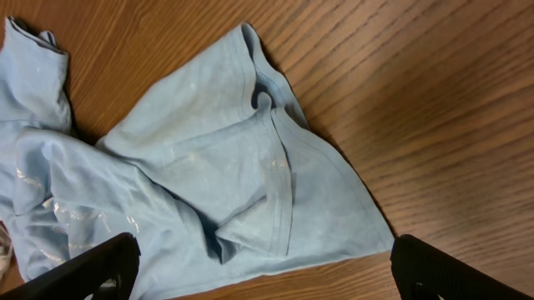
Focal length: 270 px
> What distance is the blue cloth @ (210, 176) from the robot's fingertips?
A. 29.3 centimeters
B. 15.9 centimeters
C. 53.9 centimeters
B
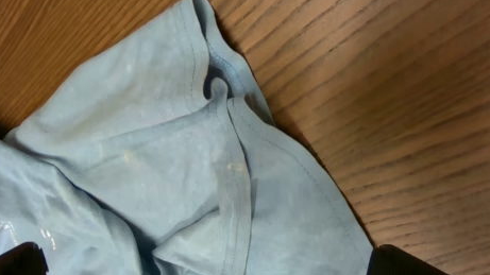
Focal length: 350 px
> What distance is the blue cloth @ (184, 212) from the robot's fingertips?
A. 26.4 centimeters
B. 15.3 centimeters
B
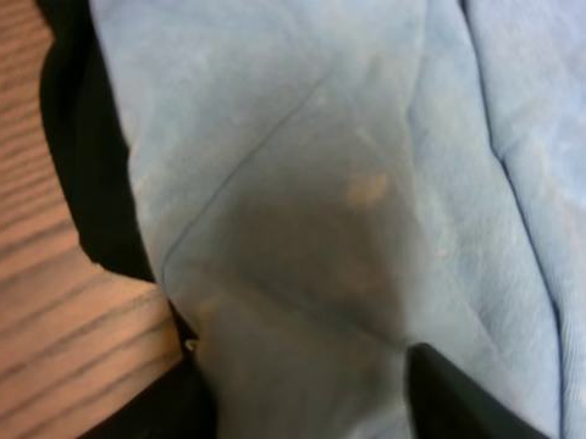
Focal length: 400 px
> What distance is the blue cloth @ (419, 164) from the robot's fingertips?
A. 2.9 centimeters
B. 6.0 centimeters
B
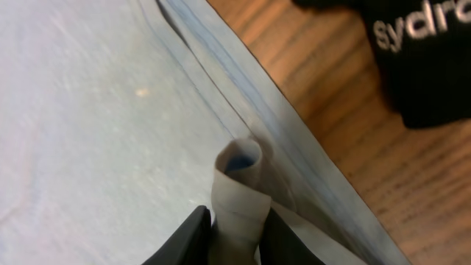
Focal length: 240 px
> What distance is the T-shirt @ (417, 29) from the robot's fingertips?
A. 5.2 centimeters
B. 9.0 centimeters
B
